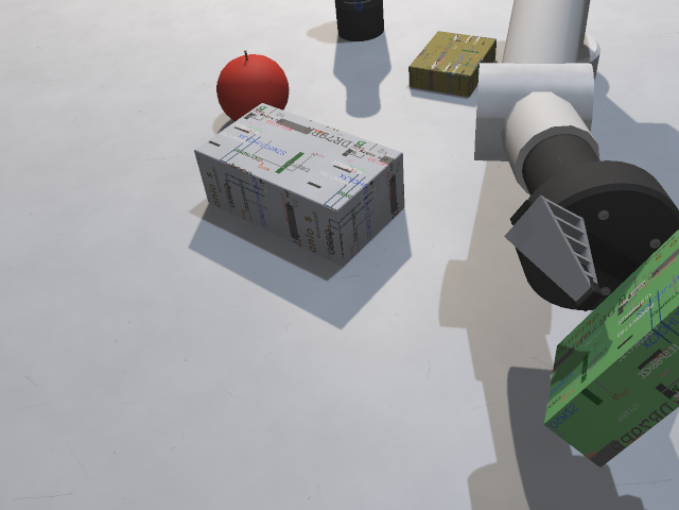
**What's the range from the camera to the box at <303, 181>? Use a full sentence.**
The depth of the box at <303, 181> is 58.1 cm.

**What's the range from the camera to the spot at <573, 47>? Use a full sentence.**
The depth of the spot at <573, 47> is 48.6 cm.

**What's the range from the camera to the spot at <225, 193>? Use a full sentence.**
The depth of the spot at <225, 193> is 64.2 cm.

**What's the range from the camera to the spot at <221, 299>? Use a full sentence.**
The depth of the spot at <221, 299> is 57.7 cm.

**What's the range from the camera to the spot at <210, 142>? Use a full sentence.**
The depth of the spot at <210, 142> is 63.6 cm.

**What's the range from the camera to the spot at <20, 171>? Use a full sentence.**
The depth of the spot at <20, 171> is 74.2 cm.

**Where along the depth axis is the spot at <410, 19>, counting from the camera? Use a full sentence.**
The spot at <410, 19> lies at roughly 91.9 cm from the camera.

**Give me the depth of the spot at <357, 53>. Use a full sentence.**
From the lens, the spot at <357, 53> is about 86.5 cm away.

